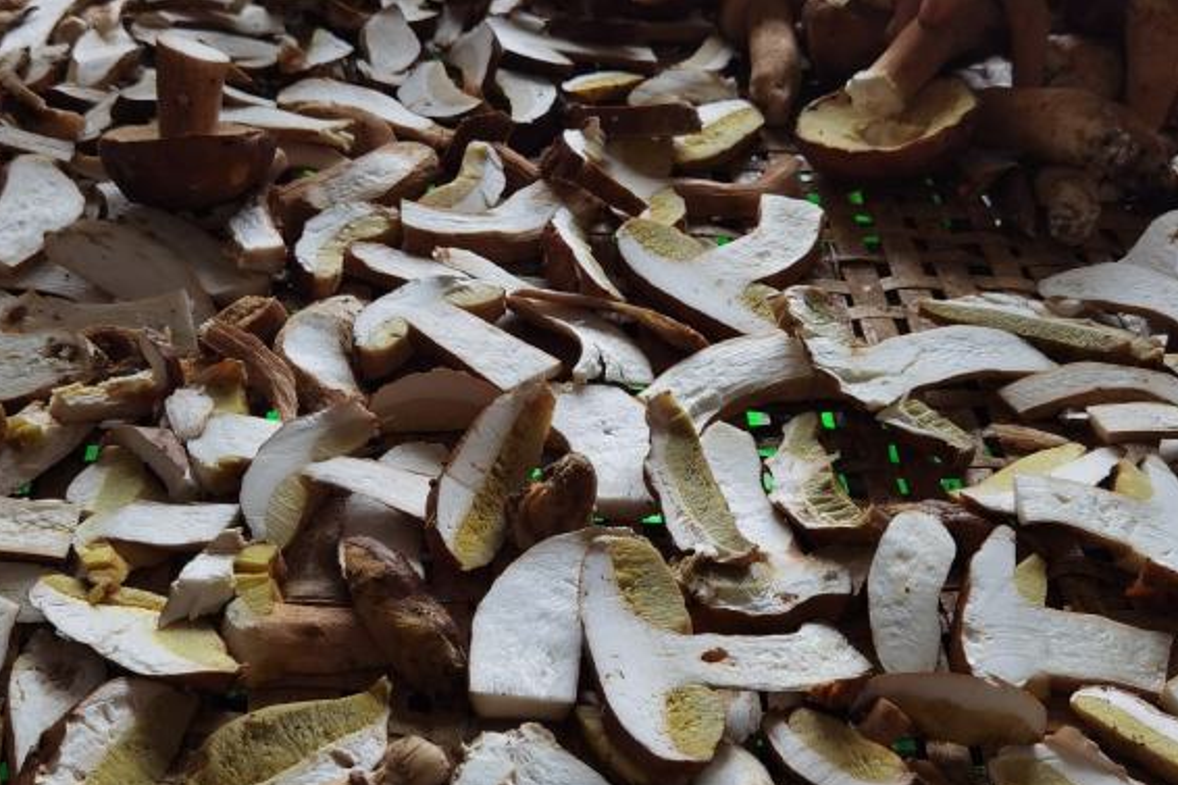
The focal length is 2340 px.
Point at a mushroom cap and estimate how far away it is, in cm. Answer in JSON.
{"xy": [887, 134], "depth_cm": 96.6}
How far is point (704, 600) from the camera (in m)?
0.75
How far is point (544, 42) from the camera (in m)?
1.05
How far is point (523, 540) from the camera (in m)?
0.76
